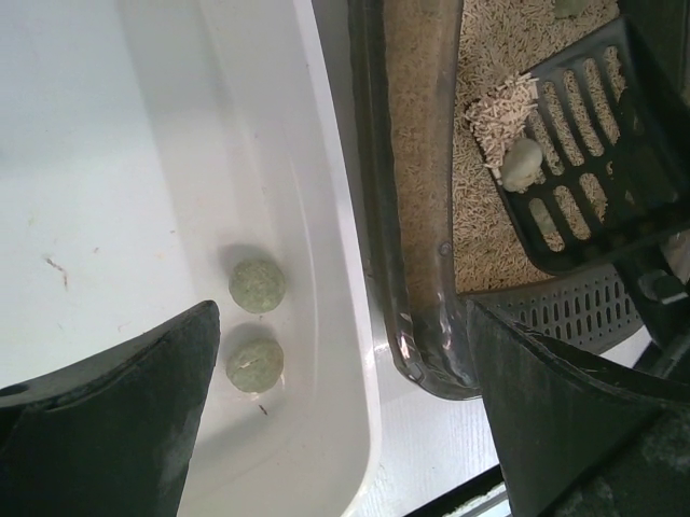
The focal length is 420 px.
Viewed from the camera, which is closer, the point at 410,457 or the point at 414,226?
the point at 414,226

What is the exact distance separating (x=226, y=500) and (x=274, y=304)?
0.416 ft

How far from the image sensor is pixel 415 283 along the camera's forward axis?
225mm

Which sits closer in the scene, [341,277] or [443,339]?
[341,277]

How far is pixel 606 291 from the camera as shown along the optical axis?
301 mm

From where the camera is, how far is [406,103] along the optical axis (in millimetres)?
205

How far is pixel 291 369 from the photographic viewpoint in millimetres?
272

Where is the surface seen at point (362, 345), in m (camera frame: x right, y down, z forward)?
(0.007, 0.042, 0.207)

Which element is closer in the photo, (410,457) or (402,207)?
(402,207)

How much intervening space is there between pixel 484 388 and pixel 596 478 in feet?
0.192

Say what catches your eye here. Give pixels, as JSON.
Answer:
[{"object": "scoop", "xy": [588, 173]}]

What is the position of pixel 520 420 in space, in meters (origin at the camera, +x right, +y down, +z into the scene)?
(0.043, 0.040, 0.104)

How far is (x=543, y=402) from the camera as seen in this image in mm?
91

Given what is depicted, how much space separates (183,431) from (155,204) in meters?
0.148

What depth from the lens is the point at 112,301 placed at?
8.96 inches

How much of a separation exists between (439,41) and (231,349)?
205 millimetres

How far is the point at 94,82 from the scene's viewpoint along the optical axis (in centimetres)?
20.8

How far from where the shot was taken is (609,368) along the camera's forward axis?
8.4 centimetres
